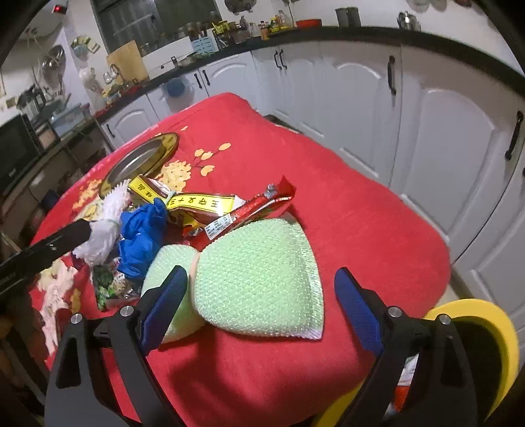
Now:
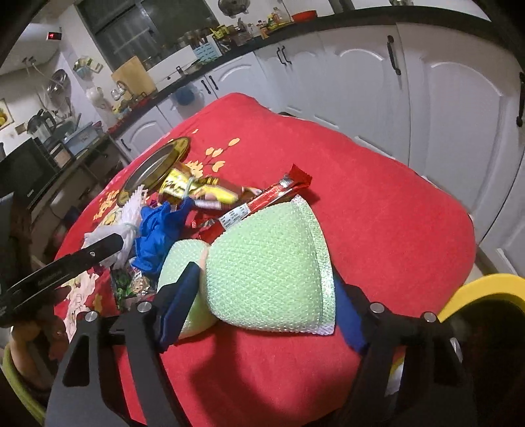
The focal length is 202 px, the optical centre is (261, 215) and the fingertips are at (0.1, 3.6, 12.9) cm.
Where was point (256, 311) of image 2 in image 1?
[250, 314]
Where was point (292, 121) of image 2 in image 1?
[285, 133]
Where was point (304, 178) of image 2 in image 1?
[290, 189]
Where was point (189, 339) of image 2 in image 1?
[175, 343]
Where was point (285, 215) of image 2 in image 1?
[277, 229]
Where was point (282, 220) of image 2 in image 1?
[274, 233]
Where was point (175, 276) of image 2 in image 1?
[160, 279]
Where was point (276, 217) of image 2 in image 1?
[268, 230]
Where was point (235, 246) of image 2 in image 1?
[228, 253]
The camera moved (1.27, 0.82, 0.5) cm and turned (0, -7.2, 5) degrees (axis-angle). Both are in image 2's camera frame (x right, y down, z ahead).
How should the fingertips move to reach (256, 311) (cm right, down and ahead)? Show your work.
In image 1: (250, 314)
Lens distortion: small
Corrected for the turn = (250, 314) rotated by (0, 7.2, -5) degrees = (284, 314)
Shift in x = 284 − 256 = 28 px
Pixels from centre = 284 − 261 = 23 px
Depth = (focal length × move right − pixels from centre × move ahead) / shift = (202 × 1.27 − 23 × 0.5) / 28 = (256.54 − 11.5) / 28 = 245.04 / 28 = 8.8 cm
Right of the camera ≈ -0.2 cm
Down from the camera ≈ 4.5 cm
From the fingertips = (right, down, depth) − fingertips = (-0.2, 4.5, 8.8) − (0.1, 3.6, 12.9) = (-0.3, 0.9, -4.1) cm
If I closed now, would that point be between the fingertips? maybe
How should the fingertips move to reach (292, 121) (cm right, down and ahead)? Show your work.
In image 1: (285, 133)
Lens distortion: too large to triangulate
Depth ≈ 24.8 cm
Right of the camera ≈ 4.3 cm
Down from the camera ≈ -12.6 cm
From the fingertips = (right, down, depth) − fingertips = (4.3, -12.6, 24.8) − (0.1, 3.6, 12.9) = (4.2, -16.2, 11.9) cm
If I closed now, would that point be between the fingertips? no
